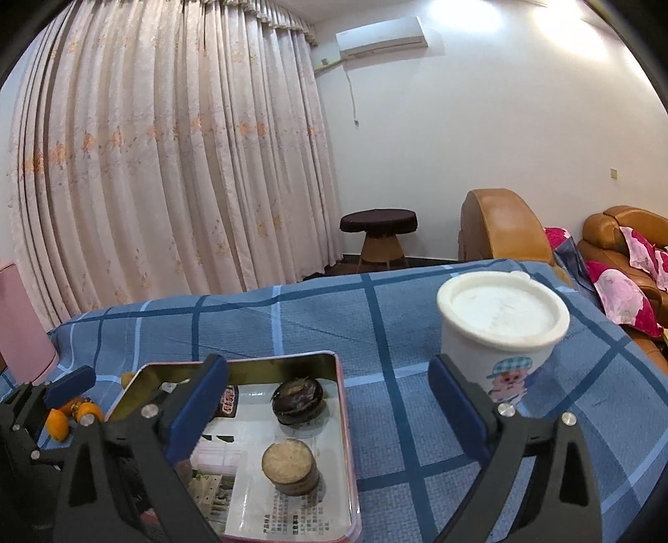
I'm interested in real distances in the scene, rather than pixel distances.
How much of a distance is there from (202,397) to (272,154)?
1878mm

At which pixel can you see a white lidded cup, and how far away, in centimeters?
(501, 334), 11.4 centimeters

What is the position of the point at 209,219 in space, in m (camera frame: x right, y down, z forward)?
(-0.621, -0.355, 1.236)

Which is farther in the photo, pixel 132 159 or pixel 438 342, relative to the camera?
pixel 132 159

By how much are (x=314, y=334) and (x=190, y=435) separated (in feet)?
0.634

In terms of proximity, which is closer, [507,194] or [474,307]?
[474,307]

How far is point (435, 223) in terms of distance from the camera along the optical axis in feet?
7.137

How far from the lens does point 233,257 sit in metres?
1.432

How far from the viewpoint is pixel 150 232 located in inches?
39.40

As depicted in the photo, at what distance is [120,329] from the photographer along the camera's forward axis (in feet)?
0.940

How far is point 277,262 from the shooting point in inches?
70.66

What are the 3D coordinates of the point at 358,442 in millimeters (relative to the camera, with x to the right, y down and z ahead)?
(24, 118, 167)

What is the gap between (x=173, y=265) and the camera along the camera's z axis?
111.4 centimetres

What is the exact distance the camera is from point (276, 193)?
1733 mm

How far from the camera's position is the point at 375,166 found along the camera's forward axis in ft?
7.172

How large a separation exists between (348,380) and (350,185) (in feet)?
7.876

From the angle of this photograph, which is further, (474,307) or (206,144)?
(206,144)

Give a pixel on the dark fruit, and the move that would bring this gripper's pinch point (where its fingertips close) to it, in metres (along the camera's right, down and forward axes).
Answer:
(297,401), offset (-0.023, 0.051, 0.051)

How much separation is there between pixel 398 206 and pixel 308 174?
0.895 m
